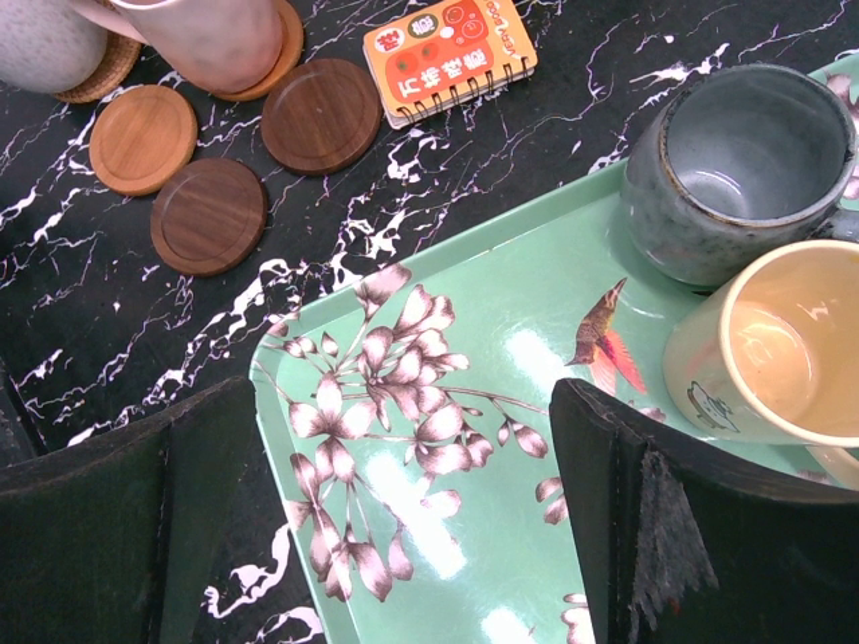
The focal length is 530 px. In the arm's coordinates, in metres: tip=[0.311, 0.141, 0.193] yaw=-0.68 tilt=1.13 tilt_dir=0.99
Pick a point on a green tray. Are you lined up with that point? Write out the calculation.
Green tray: at (536, 309)
Where the gripper would land if it went straight down: (467, 423)
Gap right in the picture ≈ 0.043 m
Gap up in the picture ≈ 0.067 m
Picture right, in the arm's axes = (cos(yaw), sin(yaw)) = (cos(-0.68), sin(-0.68)) = (0.778, -0.629)
Picture up, in the arm's axes = (-sin(yaw), cos(yaw)) = (0.629, 0.778)
Move = gap right × picture right + gap up × picture up = 0.043 × (0.778, -0.629) + 0.067 × (0.629, 0.778) = (0.076, 0.025) m
Goal = tip + move = (0.311, 0.141) + (0.076, 0.025) = (0.387, 0.166) m
Distance to move = √(0.076² + 0.025²) = 0.080 m
Lined up (within 0.02 m)? 0.080 ≥ 0.02, so no
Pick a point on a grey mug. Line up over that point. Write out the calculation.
Grey mug: at (737, 169)
Where the gripper would land if it went straight down: (467, 423)
Gap right in the picture ≈ 0.158 m
Gap up in the picture ≈ 0.137 m
Picture right, in the arm's axes = (cos(yaw), sin(yaw)) = (cos(-0.68), sin(-0.68)) = (0.778, -0.629)
Picture up, in the arm's axes = (-sin(yaw), cos(yaw)) = (0.629, 0.778)
Move = gap right × picture right + gap up × picture up = 0.158 × (0.778, -0.629) + 0.137 × (0.629, 0.778) = (0.209, 0.007) m
Goal = tip + move = (0.311, 0.141) + (0.209, 0.007) = (0.520, 0.148) m
Distance to move = √(0.209² + 0.007²) = 0.209 m
Lined up before moving (within 0.02 m)? 0.209 ≥ 0.02, so no
